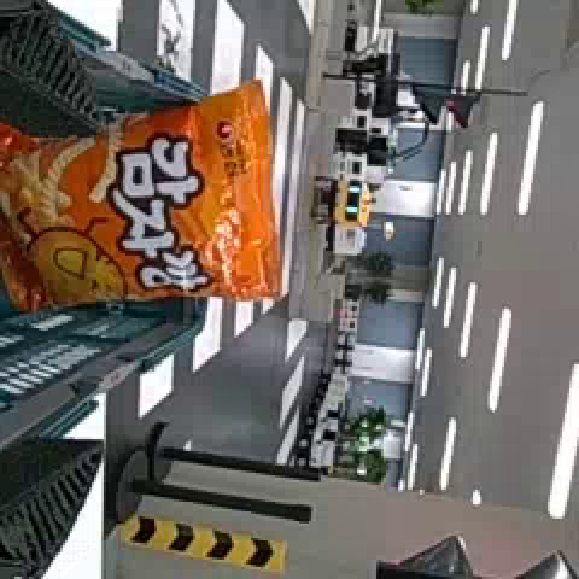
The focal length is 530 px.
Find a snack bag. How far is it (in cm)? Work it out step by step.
Position in the image: (131, 211)
Endpoints: (117, 123), (135, 296)
Apparent size = sqrt((135 - 117)**2 + (296 - 123)**2) = 174 px
Physical size ~ 13.0 cm
Distance from the camera = focal length * physical size / apparent size = 530 * 13.0 / 174 = 39.6 cm
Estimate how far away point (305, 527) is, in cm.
258.9
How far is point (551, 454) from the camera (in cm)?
432.7
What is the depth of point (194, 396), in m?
3.332
